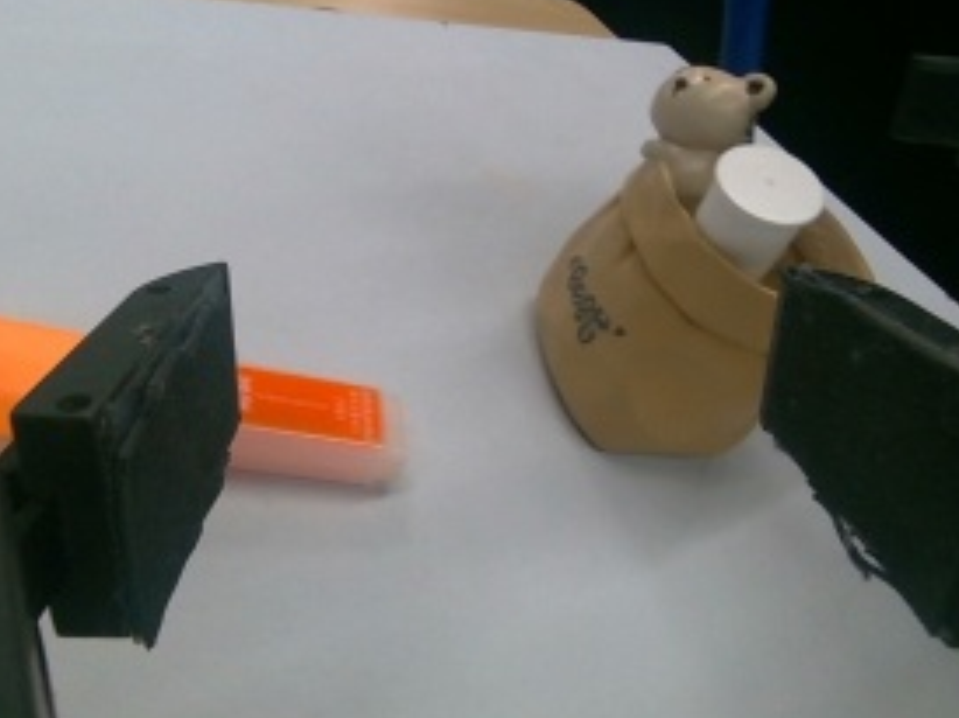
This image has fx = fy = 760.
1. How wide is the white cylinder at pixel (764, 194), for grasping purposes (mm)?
25 millimeters
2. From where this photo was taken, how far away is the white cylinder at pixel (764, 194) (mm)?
184 millimeters
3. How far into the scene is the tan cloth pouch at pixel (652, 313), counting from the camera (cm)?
20.9 centimeters
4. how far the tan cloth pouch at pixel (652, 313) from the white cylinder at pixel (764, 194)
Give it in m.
0.043 meters
